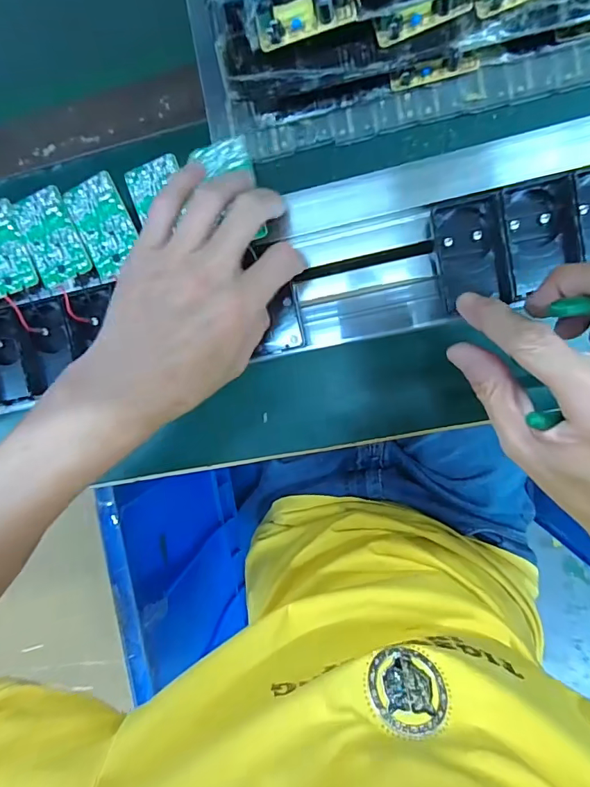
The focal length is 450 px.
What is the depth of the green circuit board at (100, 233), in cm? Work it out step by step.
Endpoints: (74, 187), (117, 276)
Real size ≈ 6.7 cm
Apparent size = sqrt((117 - 74)^2 + (276 - 187)^2) = 99 px
Distance from the camera = focal length * real size / apparent size = 450 * 6.7 / 99 = 30.5 cm
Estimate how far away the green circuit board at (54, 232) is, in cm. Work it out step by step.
Endpoints: (30, 195), (73, 287)
Real size ≈ 7.1 cm
Apparent size = sqrt((73 - 30)^2 + (287 - 195)^2) = 102 px
Distance from the camera = focal length * real size / apparent size = 450 * 7.1 / 102 = 31.3 cm
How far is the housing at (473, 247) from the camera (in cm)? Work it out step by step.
Endpoints: (437, 205), (452, 313)
Real size ≈ 7.3 cm
Apparent size = sqrt((452 - 437)^2 + (313 - 205)^2) = 109 px
Distance from the camera = focal length * real size / apparent size = 450 * 7.3 / 109 = 30.1 cm
